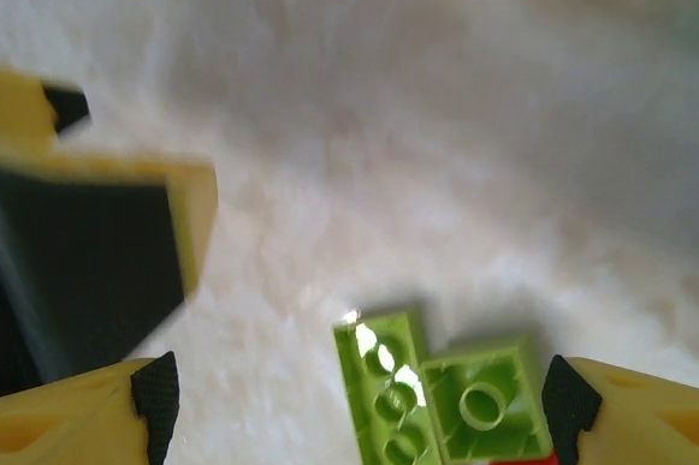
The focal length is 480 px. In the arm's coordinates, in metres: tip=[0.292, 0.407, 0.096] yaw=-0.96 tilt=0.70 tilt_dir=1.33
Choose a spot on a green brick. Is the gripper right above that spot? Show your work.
Green brick: pixel (483, 393)
Going straight down, the gripper lands at: (474, 314)
Error right in the picture ≈ 0.007 m
Error up in the picture ≈ -0.022 m
Picture right, in the arm's axes = (cos(yaw), sin(yaw)) = (cos(-0.96), sin(-0.96)) = (0.574, -0.819)
Picture up, in the arm's axes = (-sin(yaw), cos(yaw)) = (0.819, 0.574)
Move = error right · picture right + error up · picture up = 0.007 · (0.574, -0.819) + (-0.022) · (0.819, 0.574) = (-0.014, -0.018) m
New position = tip + move = (0.292, 0.407) + (-0.014, -0.018) = (0.278, 0.389) m
Length of the move = √((-0.014)² + (-0.018)²) = 0.023 m
Lined up (within 0.02 m)? 0.023 ≥ 0.02, so no
